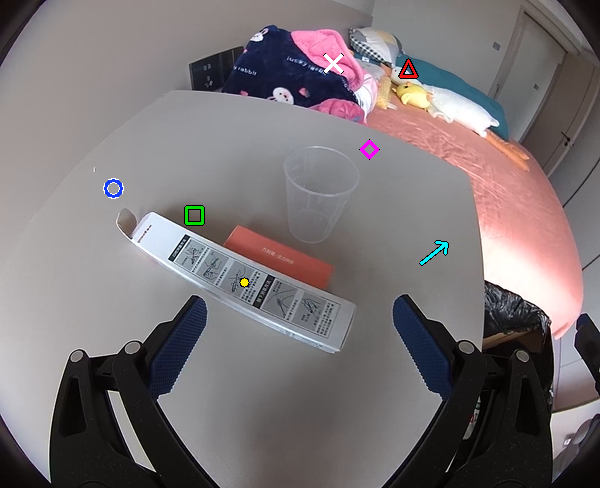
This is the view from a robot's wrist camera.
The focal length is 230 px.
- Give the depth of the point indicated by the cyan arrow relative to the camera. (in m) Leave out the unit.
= 0.177
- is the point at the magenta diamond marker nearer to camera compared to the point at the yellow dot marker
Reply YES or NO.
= NO
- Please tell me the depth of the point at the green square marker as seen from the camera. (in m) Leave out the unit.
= 0.167
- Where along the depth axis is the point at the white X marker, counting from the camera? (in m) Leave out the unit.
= 0.365
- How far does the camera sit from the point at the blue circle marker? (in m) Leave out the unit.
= 0.175
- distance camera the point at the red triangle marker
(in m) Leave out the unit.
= 1.147
